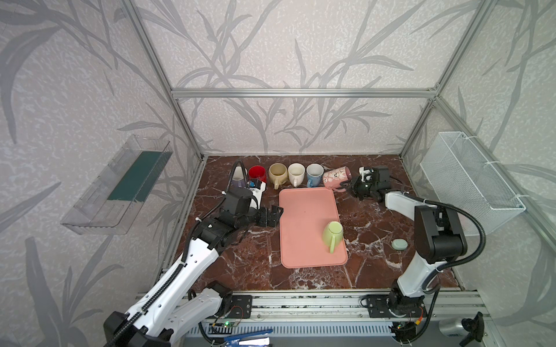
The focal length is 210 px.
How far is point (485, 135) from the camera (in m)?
0.76
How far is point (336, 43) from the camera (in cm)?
83.2
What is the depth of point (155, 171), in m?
0.69
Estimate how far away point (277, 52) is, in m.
0.86
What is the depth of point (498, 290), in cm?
71.2
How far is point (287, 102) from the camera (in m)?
1.03
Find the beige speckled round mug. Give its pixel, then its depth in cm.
(276, 172), 110.6 cm
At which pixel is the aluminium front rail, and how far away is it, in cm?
(317, 313), 74.4 cm
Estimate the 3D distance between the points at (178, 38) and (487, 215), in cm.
119.3
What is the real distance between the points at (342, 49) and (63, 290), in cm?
115.3
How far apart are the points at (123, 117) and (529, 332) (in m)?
1.43
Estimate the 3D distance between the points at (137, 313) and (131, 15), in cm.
90.4
